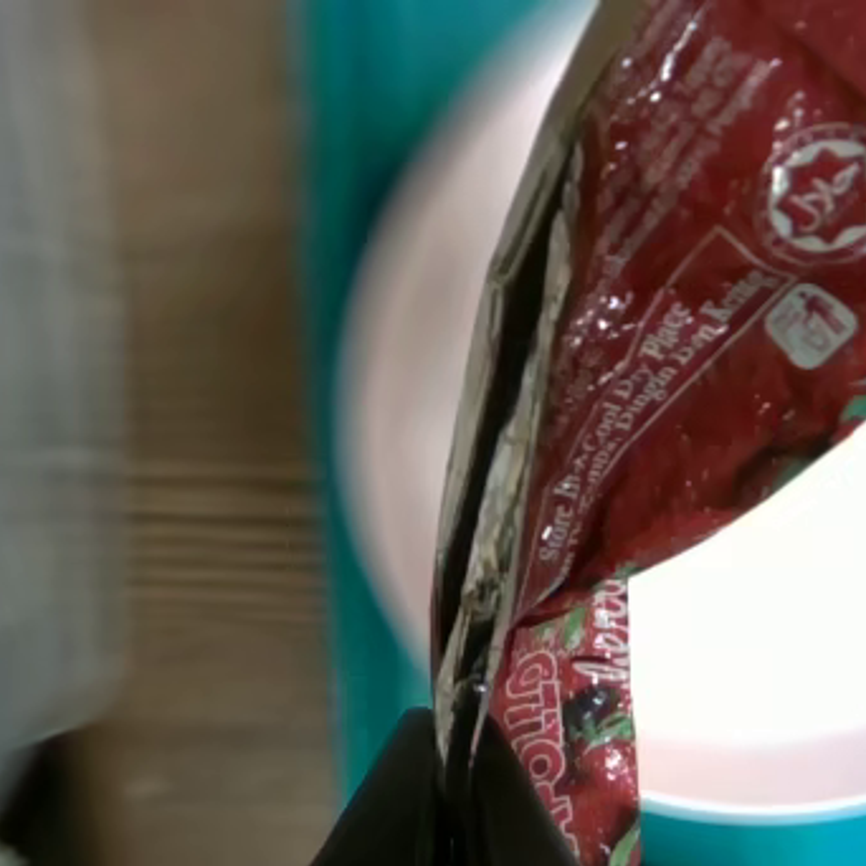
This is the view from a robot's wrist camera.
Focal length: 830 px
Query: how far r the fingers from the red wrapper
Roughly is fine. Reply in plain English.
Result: Around 74 mm to the red wrapper.
